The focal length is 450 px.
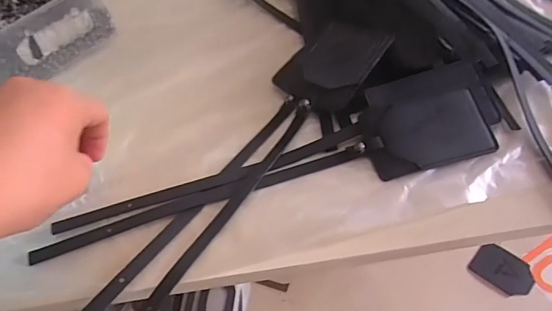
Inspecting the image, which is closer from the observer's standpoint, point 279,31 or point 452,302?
point 279,31

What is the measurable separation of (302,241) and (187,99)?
17.3 centimetres

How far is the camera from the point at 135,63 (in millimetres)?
443

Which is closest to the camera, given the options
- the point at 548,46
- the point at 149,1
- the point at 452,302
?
the point at 548,46

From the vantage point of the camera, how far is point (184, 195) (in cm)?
35.3

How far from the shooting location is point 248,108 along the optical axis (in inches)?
15.84

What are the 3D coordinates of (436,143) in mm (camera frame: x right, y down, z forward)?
(127, -10, 358)

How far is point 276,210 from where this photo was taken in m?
0.34

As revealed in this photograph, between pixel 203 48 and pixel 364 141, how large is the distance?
19.8cm

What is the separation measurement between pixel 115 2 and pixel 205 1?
0.10 meters

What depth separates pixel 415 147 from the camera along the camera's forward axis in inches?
14.01

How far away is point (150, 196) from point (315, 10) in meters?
0.25

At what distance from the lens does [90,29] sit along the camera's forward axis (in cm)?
44.1

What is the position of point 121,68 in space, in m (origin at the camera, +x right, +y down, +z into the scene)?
(-0.148, -0.084, 0.436)

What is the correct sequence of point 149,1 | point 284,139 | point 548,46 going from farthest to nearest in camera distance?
point 149,1
point 548,46
point 284,139

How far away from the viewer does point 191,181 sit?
14.30 inches

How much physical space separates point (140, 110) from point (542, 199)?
13.07 inches

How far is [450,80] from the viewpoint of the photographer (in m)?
0.38

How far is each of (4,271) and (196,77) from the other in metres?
0.22

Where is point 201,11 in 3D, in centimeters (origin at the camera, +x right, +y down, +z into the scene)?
(-8.2, -15.9, 50.2)

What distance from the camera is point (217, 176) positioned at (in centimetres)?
36.3

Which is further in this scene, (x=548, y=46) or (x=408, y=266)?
(x=408, y=266)

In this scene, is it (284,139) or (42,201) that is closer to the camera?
(42,201)
